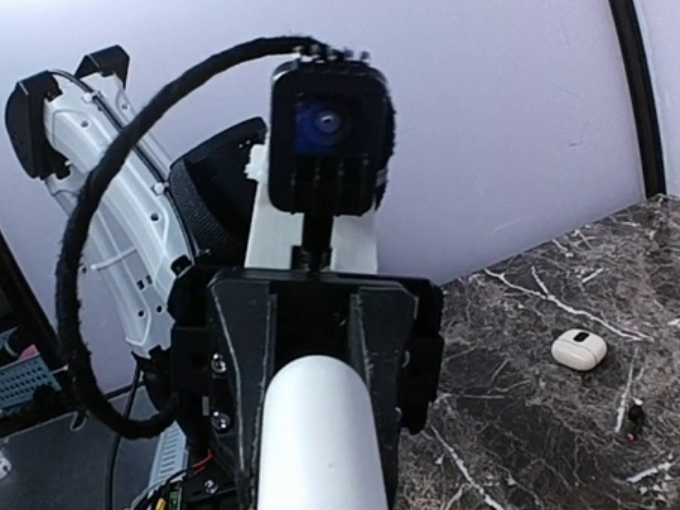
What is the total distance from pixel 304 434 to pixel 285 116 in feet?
0.32

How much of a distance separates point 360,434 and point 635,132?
2.836ft

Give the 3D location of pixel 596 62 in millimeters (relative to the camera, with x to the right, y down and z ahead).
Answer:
(406, -308, 708)

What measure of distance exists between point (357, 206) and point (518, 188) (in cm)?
64.7

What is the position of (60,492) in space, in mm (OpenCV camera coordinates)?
(-352, 295, 531)

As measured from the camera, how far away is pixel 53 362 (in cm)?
68.6

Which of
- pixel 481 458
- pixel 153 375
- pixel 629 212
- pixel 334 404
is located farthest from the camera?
pixel 629 212

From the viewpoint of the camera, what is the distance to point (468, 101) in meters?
0.70

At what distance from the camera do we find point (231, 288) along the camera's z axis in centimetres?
16.4

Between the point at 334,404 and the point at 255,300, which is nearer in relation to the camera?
the point at 334,404

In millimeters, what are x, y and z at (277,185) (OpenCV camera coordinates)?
(-20, -22, 161)

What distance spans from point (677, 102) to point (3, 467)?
117.1 centimetres

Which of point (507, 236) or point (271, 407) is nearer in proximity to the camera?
point (271, 407)

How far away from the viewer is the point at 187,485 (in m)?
0.48

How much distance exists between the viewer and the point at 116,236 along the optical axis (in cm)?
42.1

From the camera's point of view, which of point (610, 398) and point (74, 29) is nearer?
point (610, 398)

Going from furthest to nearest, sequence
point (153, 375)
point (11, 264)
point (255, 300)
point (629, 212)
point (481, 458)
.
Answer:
point (629, 212), point (11, 264), point (153, 375), point (481, 458), point (255, 300)

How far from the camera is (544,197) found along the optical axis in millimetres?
762

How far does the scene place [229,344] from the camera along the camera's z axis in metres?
0.14

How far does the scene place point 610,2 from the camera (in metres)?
0.68

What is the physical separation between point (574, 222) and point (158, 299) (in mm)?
655

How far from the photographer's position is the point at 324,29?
2.077 feet

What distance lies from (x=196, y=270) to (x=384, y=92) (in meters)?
0.10
